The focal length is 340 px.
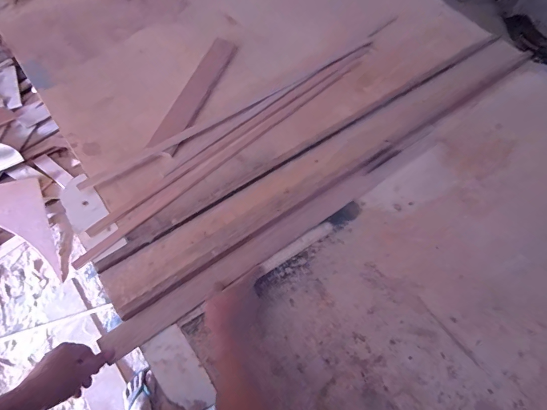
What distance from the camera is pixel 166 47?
0.916m

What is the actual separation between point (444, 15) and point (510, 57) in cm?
22.0

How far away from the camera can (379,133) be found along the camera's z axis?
2.593 feet

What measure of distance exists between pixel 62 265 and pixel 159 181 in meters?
0.945

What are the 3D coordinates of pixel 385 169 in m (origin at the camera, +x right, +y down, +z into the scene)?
(0.262, -0.083, 0.776)

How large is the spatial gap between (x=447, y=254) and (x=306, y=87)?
1.736 feet

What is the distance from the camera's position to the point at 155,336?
2.024 ft

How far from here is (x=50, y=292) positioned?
53.28 inches

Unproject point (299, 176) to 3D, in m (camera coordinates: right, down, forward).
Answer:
(0.058, -0.063, 0.735)

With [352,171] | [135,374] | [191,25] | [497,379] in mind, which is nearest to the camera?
[497,379]

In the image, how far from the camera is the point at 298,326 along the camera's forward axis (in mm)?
623

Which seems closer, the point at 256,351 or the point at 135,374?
the point at 256,351

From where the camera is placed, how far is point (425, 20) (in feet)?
3.121

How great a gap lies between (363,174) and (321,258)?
22.1 cm

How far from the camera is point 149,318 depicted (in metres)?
0.624

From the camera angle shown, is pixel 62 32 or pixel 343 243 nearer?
pixel 343 243

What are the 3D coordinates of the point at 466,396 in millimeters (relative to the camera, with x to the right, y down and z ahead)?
(319, 317, 553)

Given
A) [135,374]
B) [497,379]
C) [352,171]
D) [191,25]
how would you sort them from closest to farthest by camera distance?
[497,379] < [352,171] < [191,25] < [135,374]

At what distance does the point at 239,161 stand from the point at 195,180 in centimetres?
10.9

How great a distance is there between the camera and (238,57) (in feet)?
3.012

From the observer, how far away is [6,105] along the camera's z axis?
5.140ft

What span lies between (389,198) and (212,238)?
392 millimetres

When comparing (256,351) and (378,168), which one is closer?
(256,351)
